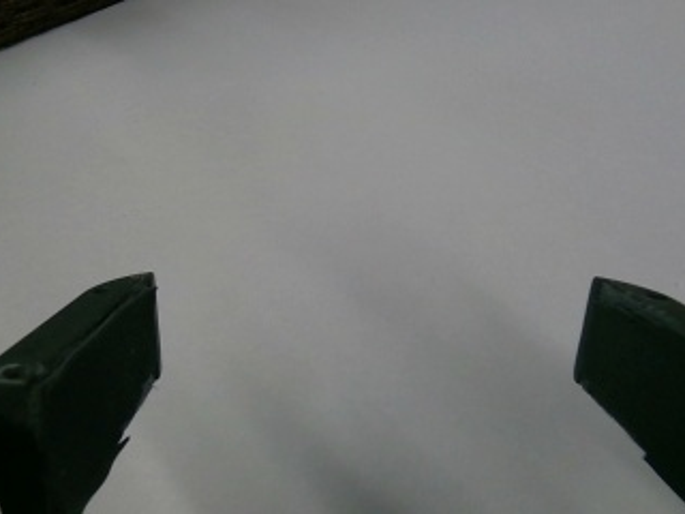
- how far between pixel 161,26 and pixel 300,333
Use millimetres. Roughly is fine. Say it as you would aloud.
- Two hundred seventy-one millimetres
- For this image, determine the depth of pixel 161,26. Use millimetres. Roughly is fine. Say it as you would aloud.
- Three hundred twenty-four millimetres
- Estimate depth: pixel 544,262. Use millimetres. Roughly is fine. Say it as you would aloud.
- One hundred eighty-four millimetres
